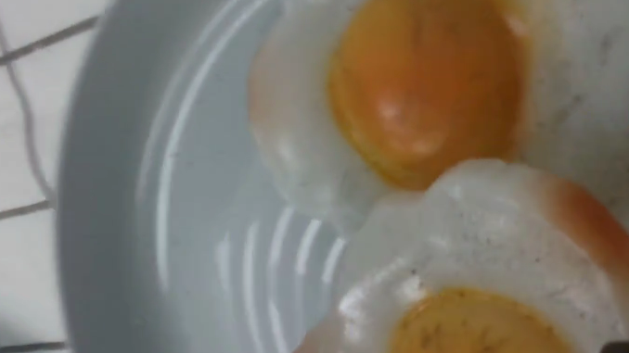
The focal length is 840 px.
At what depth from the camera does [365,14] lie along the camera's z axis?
0.151 m

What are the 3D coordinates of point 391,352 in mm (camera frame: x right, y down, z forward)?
(12, 28, 131)

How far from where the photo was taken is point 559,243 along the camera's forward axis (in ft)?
0.367

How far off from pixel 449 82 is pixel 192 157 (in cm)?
7.1

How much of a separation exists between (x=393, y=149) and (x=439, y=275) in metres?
0.035

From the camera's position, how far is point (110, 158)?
191 mm

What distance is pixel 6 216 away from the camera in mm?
239

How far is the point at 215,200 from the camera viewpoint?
0.628 ft

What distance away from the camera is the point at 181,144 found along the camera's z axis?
0.191 m

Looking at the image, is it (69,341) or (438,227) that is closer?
(438,227)

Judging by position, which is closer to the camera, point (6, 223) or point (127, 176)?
point (127, 176)

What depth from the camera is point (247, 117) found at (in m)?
0.179

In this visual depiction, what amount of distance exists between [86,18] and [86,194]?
0.043m

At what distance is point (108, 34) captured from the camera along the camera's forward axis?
0.563 ft

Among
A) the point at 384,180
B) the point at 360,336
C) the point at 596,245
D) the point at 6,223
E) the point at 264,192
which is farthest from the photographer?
the point at 6,223

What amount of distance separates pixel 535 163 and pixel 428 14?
3.1 cm

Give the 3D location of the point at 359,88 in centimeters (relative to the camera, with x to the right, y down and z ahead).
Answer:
(0.8, -1.6, 15.4)

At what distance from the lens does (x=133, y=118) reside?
0.616 ft

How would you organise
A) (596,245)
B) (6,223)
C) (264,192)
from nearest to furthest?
(596,245) → (264,192) → (6,223)

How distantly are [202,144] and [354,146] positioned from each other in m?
0.043

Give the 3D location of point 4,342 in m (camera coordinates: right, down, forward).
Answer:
(-0.092, 0.050, 0.254)

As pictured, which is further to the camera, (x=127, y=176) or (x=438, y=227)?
(x=127, y=176)
